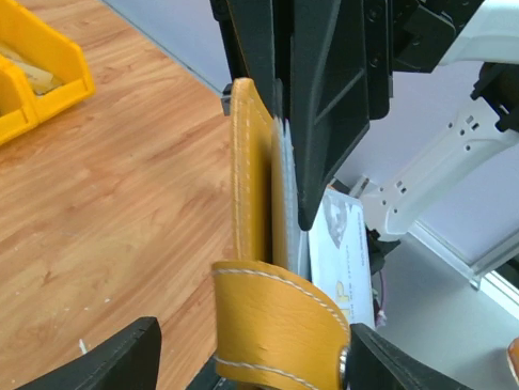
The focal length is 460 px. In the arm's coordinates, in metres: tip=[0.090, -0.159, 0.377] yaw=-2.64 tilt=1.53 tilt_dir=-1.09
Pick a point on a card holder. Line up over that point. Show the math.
Card holder: pixel (273, 339)
Going straight down, the gripper lands at: (247, 315)
Error right in the picture ~ -0.005 m (measured in the arm's xy plane; from this camera angle, the point appears right of the landing spot)
Error up in the picture ~ -0.024 m
Picture right, in the arm's axes = (cos(yaw), sin(yaw)) = (cos(-2.64), sin(-2.64)) = (-0.877, -0.481)
Picture up, in the arm's axes = (-sin(yaw), cos(yaw)) = (0.481, -0.877)
Move = error right * picture right + error up * picture up = -0.005 * (-0.877, -0.481) + (-0.024) * (0.481, -0.877) = (-0.007, 0.023) m
New position = tip + move = (0.090, -0.159) + (-0.007, 0.023) = (0.083, -0.136) m
Length of the move = sqrt((-0.007)**2 + 0.023**2) = 0.024 m
Lined up before the move (within 0.02 m)? 0.024 >= 0.02, so no
